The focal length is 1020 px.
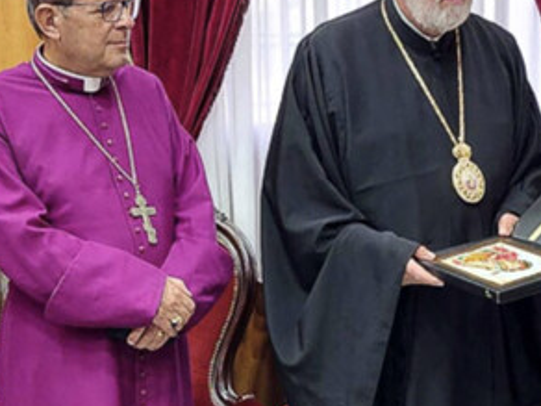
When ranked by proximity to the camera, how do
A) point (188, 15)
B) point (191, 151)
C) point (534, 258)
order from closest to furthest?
1. point (534, 258)
2. point (191, 151)
3. point (188, 15)

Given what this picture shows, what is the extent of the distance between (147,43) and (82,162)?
1.22 meters

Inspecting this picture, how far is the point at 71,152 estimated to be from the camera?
258cm

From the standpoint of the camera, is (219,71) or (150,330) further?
(219,71)

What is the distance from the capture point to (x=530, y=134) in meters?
2.87

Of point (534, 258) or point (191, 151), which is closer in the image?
point (534, 258)

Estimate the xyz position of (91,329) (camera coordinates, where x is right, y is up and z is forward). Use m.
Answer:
(-0.45, -0.32, 2.57)

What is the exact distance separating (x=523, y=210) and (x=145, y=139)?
3.37ft

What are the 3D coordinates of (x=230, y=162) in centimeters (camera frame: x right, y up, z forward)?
(-15, 16, 389)

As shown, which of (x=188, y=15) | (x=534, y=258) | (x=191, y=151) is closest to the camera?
(x=534, y=258)

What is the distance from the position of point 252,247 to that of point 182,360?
1.17 meters

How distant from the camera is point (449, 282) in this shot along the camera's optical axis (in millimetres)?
2505

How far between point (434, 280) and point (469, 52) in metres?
0.71

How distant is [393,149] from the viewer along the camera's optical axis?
2.67 metres

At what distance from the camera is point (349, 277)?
102 inches

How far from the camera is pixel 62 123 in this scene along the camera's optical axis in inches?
102

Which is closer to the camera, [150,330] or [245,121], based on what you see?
[150,330]

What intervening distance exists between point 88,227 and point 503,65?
122 cm

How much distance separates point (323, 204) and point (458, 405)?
0.64 metres

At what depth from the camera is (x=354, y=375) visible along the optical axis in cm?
261

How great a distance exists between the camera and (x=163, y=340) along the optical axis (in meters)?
2.55

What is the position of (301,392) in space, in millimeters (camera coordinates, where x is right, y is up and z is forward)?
(81, -501, 2717)

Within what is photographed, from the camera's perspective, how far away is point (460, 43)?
9.20ft
